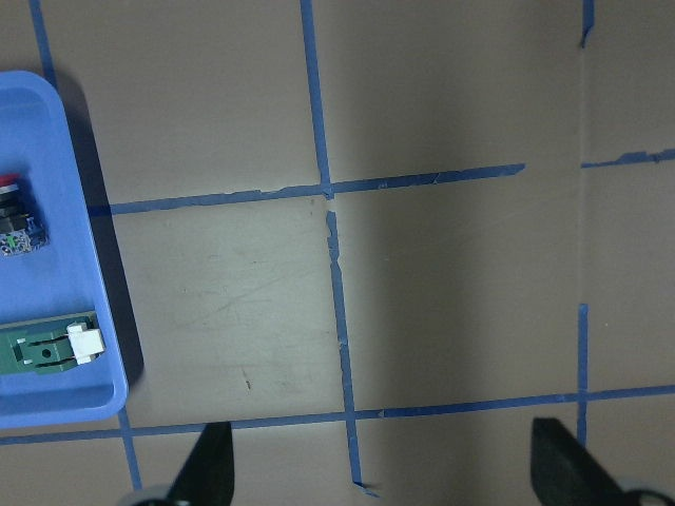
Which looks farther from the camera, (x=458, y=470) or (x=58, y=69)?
(x=458, y=470)

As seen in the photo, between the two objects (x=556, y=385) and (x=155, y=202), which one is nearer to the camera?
(x=155, y=202)

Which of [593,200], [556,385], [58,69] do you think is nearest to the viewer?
[58,69]

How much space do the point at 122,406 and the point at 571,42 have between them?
1.796 ft

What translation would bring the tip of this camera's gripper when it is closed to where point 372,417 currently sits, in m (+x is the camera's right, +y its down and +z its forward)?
(0.021, 0.117, 0.355)

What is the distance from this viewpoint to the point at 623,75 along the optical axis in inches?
17.79

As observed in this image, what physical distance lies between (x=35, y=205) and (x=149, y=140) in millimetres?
125

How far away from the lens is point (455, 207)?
0.47 metres

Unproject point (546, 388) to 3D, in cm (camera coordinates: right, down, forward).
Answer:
(21.6, 14.4, 51.5)

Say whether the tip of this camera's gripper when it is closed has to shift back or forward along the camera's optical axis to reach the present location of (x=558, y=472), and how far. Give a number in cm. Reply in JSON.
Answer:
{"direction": "back", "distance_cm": 3.4}

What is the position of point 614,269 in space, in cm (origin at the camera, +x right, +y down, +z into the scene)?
(27.4, 1.7, 49.0)

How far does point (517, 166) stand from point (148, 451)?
478 mm

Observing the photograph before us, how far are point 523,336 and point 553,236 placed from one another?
0.350 feet

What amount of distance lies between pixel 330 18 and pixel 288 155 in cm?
12.6

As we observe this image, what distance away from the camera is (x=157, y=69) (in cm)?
43.9

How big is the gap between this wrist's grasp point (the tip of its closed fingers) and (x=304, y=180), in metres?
0.33

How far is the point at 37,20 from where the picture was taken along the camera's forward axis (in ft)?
1.41

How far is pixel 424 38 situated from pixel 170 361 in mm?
398

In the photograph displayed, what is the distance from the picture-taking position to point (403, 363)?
504mm

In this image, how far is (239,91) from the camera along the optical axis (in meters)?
0.45

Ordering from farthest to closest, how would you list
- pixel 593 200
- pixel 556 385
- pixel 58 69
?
pixel 556 385, pixel 593 200, pixel 58 69

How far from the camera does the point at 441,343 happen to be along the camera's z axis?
0.50 meters

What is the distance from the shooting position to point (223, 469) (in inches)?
5.24

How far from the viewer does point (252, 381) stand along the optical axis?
0.50 metres

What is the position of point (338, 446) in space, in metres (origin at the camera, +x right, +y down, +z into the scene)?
(-0.004, 0.208, 0.521)

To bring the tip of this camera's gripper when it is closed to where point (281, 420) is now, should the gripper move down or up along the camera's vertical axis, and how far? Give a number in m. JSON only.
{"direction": "down", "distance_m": 0.118}
